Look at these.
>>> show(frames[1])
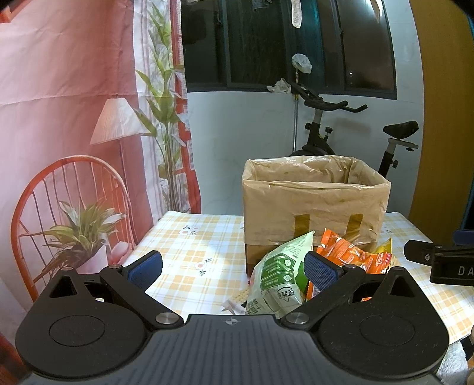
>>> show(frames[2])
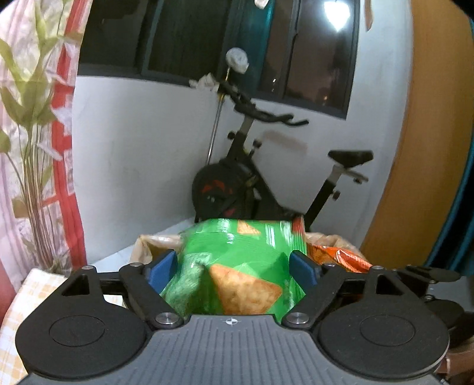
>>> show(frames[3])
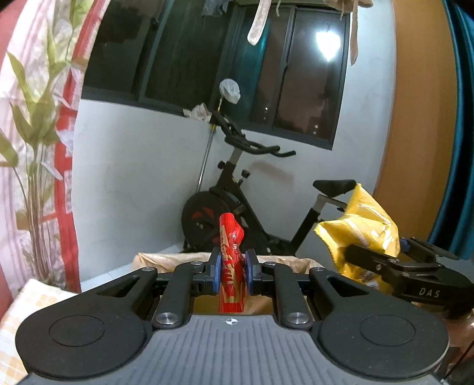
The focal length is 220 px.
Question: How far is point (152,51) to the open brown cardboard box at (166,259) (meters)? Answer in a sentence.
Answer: In the real scene, point (152,51) and the open brown cardboard box at (166,259) are separated by 1.309 m, point to point.

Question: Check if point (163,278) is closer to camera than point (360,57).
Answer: Yes.

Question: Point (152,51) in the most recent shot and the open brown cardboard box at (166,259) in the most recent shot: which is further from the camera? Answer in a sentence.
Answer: Ranking point (152,51) in the most recent shot and the open brown cardboard box at (166,259) in the most recent shot by depth, the farther comes out as point (152,51) in the most recent shot.

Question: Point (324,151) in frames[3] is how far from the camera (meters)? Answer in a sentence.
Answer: From the lens, point (324,151) in frames[3] is about 1.291 m away.

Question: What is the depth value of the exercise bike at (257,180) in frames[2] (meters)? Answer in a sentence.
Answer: Seen from the camera, the exercise bike at (257,180) in frames[2] lies at a depth of 1.263 m.

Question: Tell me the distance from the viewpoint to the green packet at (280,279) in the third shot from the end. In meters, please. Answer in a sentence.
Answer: The green packet at (280,279) in the third shot from the end appears at a camera distance of 0.294 m.

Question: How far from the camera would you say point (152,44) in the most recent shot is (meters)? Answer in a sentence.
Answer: The z-distance from the camera to point (152,44) in the most recent shot is 1.044 m.

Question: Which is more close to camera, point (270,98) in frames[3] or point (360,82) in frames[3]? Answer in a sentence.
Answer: In the depth comparison of point (270,98) in frames[3] and point (360,82) in frames[3], the closer one is point (360,82) in frames[3].

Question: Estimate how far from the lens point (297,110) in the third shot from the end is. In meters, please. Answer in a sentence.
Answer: The picture puts point (297,110) in the third shot from the end at a depth of 1.795 m.

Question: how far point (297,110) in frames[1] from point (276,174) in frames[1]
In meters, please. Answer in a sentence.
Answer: A straight line from point (297,110) in frames[1] to point (276,174) in frames[1] would be 1.505 m long.

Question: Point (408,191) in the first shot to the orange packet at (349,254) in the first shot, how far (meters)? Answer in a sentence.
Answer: Point (408,191) in the first shot and the orange packet at (349,254) in the first shot sit about 1.330 m from each other.

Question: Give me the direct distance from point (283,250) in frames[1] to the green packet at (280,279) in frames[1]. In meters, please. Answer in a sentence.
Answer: The straight-line distance between point (283,250) in frames[1] and the green packet at (280,279) in frames[1] is 0.061 m.

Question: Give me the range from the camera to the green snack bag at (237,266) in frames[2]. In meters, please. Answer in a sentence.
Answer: From where the picture was taken, the green snack bag at (237,266) in frames[2] is about 0.121 m away.

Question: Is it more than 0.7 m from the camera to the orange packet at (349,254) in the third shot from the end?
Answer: No.

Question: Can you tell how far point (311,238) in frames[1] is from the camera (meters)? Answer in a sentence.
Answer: Measured from the camera, point (311,238) in frames[1] is 0.365 m away.

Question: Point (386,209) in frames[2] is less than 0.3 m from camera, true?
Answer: No.

